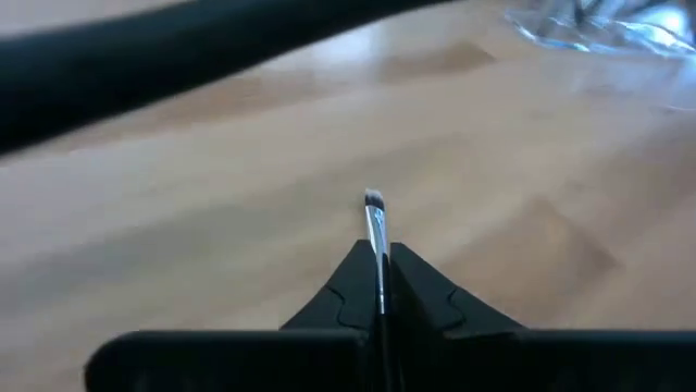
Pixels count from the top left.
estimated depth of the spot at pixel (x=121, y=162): 14.1 centimetres
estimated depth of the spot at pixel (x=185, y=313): 10.7 centimetres
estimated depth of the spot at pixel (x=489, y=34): 27.2 centimetres
